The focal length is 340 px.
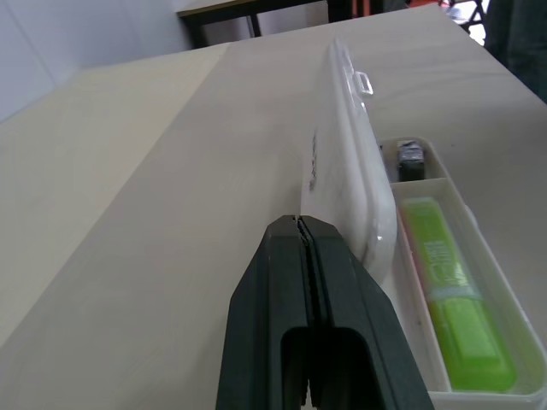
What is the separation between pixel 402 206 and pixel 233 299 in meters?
0.174

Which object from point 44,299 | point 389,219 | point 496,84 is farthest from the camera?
point 496,84

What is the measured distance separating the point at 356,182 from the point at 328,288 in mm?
43

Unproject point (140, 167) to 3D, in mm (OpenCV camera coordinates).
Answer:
(-144, -43, 371)

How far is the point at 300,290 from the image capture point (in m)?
0.063

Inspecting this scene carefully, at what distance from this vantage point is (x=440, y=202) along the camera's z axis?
0.743ft

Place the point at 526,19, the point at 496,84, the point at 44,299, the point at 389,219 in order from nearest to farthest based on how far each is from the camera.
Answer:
the point at 389,219
the point at 44,299
the point at 496,84
the point at 526,19

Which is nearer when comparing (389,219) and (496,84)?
(389,219)

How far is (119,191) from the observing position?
0.339 meters

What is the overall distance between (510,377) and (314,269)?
4.77 inches

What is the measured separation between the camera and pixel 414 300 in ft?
0.564

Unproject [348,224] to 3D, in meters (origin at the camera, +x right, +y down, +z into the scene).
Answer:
(0.020, 0.005, 0.090)

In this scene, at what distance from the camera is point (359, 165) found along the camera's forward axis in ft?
0.339

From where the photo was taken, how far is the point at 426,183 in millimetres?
228

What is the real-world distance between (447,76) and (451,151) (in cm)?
15.9

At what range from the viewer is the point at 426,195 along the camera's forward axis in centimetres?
22.7

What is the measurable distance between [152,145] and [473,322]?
0.374m

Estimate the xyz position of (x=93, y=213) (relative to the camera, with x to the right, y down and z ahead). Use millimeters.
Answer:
(-169, 6, 319)

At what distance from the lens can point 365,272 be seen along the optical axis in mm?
69

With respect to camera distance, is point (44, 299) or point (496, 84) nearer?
point (44, 299)

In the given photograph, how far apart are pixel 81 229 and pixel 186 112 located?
236mm

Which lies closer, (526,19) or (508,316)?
(508,316)

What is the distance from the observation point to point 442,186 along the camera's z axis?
0.759 feet
